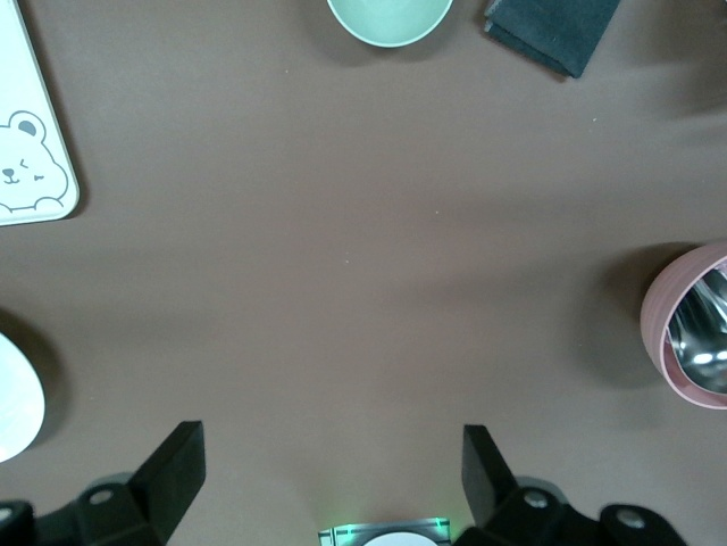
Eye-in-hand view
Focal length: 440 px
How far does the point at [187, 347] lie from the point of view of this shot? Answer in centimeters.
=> 54.6 cm
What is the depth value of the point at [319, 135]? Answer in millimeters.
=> 472 mm
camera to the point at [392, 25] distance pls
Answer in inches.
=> 16.9 in
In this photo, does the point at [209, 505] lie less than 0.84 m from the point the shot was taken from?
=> yes
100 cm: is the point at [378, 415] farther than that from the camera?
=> no
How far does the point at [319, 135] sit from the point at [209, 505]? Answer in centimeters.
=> 53.7 cm
